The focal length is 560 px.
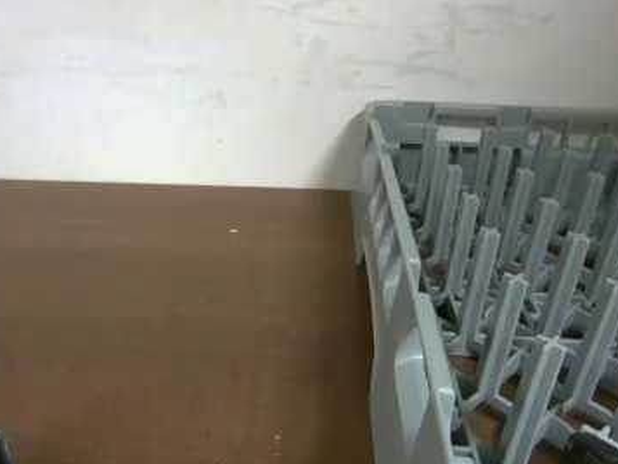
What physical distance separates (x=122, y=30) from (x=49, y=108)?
11.9 cm

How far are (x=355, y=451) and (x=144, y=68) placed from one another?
43.5 cm

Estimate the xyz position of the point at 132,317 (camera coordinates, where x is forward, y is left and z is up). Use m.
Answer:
(0.406, 0.130, -0.063)

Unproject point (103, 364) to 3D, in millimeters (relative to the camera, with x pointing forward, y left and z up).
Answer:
(359, 135, -87)

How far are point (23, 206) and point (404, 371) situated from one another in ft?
1.522

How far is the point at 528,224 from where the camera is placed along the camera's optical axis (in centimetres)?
56.0

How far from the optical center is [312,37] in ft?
1.824

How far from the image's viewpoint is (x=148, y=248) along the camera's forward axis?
501mm

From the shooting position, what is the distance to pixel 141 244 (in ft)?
1.653

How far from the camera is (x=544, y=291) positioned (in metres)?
0.440

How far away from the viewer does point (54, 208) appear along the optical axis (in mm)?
561

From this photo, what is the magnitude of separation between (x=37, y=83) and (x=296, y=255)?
33.3 cm

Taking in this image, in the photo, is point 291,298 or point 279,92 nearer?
point 291,298

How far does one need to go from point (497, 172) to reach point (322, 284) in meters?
0.232

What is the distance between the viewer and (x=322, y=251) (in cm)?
51.0

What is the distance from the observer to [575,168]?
0.573 m

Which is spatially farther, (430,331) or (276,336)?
(276,336)

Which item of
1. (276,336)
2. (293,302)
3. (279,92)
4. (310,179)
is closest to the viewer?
(276,336)

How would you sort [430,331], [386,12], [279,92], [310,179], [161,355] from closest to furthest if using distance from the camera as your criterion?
1. [430,331]
2. [161,355]
3. [386,12]
4. [279,92]
5. [310,179]

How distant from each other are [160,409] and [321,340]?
122 mm

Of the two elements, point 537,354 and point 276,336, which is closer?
point 537,354

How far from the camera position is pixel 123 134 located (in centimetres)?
60.2

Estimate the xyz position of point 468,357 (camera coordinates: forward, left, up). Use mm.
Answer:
(368, -103, -82)
